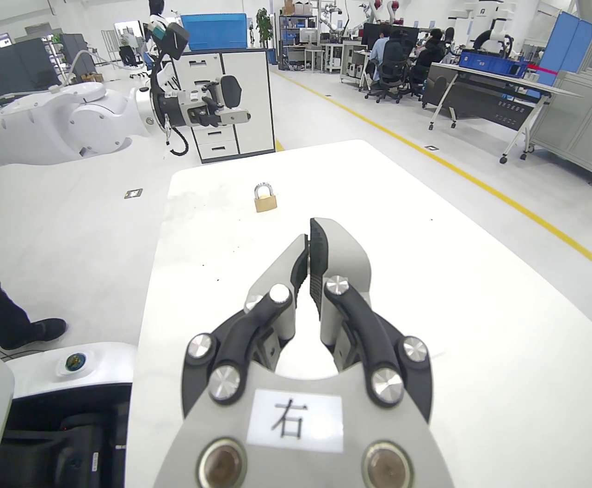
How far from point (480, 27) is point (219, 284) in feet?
14.10

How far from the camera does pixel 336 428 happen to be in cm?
4.9

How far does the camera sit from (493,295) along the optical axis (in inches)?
12.04

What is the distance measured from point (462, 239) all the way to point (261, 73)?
2.02 m

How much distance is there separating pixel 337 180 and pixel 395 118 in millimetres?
3150

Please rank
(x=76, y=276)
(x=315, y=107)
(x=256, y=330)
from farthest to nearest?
(x=315, y=107), (x=76, y=276), (x=256, y=330)

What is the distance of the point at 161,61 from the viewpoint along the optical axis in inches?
12.34

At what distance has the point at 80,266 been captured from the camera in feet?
4.28

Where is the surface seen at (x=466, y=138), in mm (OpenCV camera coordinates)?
(1892, -1064, 2457)

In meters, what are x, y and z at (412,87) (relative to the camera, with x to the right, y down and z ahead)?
(1.941, -2.512, 3.756)

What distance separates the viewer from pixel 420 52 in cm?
339.5

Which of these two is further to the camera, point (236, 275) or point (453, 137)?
point (453, 137)

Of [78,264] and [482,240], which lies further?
[78,264]

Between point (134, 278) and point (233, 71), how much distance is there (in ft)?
5.52

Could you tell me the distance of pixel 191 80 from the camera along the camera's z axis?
1664 millimetres

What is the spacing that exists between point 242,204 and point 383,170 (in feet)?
1.21

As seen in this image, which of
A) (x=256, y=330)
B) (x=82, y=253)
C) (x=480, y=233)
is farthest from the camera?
(x=82, y=253)

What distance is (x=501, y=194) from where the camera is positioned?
1.68 m

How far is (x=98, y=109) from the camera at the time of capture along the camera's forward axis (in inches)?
12.22

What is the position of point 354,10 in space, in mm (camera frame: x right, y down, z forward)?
(1247, -5213, 4893)

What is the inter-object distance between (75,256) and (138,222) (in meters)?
0.46

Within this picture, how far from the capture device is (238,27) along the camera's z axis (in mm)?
1604

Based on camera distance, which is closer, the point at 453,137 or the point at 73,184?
the point at 73,184
